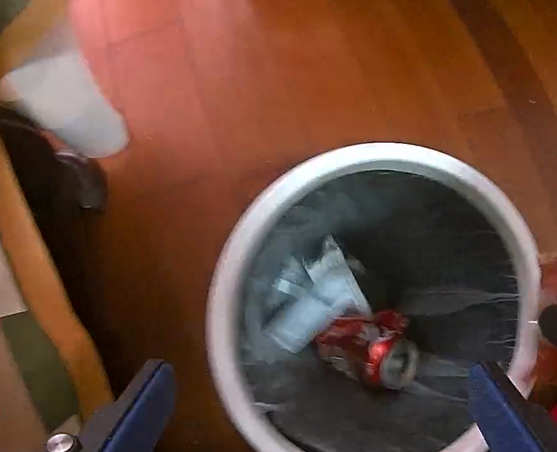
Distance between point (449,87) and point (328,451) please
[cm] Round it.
55cm

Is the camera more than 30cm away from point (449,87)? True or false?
true

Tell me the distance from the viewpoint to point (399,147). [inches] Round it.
10in

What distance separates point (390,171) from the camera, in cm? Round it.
26cm

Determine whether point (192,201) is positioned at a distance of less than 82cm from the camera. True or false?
true

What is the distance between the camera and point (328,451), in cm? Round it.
23cm

